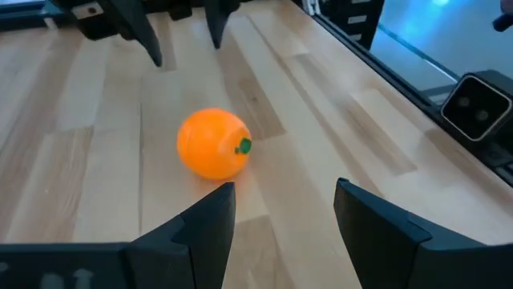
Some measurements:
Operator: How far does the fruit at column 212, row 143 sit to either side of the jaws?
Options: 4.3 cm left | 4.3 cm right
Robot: 4.3 cm left
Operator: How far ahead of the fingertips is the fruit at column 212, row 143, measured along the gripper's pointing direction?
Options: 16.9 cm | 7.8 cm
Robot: 7.8 cm
